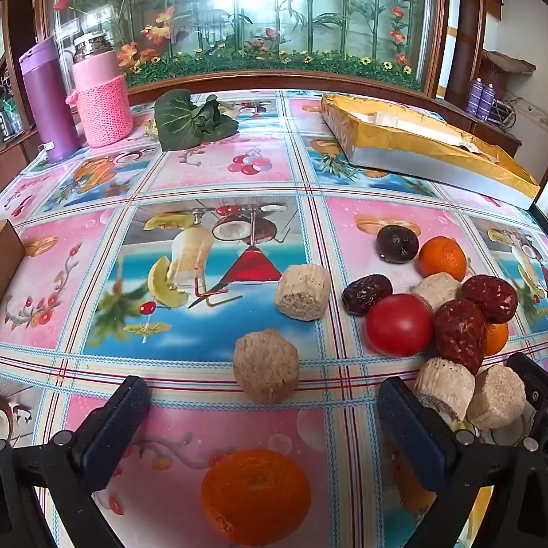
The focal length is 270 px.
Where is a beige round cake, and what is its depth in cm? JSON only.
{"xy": [266, 365], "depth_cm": 10.3}
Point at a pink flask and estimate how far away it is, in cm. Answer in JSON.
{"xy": [99, 99], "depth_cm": 24.4}
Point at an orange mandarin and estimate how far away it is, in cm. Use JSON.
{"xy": [255, 496], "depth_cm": 6.5}
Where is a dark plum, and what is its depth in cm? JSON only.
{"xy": [397, 244], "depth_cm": 14.7}
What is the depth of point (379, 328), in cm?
11.0
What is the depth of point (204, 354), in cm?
12.4
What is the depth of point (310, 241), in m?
0.168
